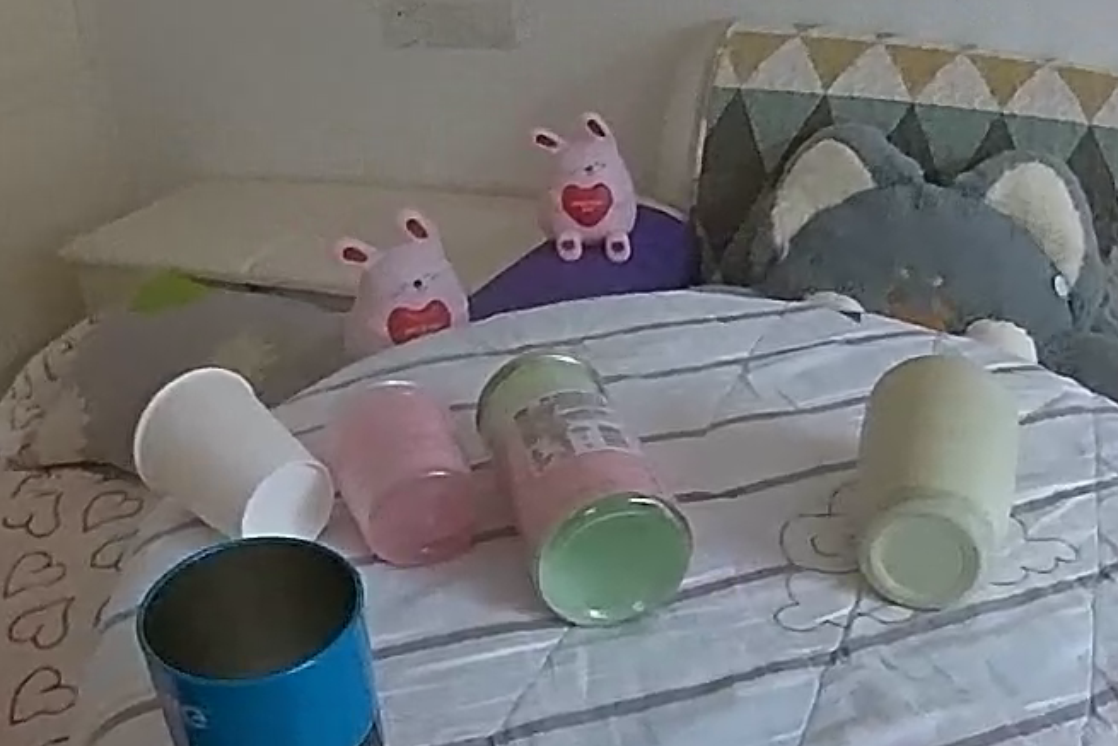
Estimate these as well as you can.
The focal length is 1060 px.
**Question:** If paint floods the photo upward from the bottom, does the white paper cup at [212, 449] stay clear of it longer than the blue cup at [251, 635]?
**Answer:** Yes.

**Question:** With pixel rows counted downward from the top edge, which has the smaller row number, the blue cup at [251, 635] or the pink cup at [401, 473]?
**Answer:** The pink cup.

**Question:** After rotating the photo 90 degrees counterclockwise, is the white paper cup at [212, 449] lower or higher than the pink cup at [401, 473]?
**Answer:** Lower.

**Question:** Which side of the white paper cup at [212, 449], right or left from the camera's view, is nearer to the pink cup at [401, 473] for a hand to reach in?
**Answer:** Right.

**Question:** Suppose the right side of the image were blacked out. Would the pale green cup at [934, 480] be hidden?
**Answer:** Yes.

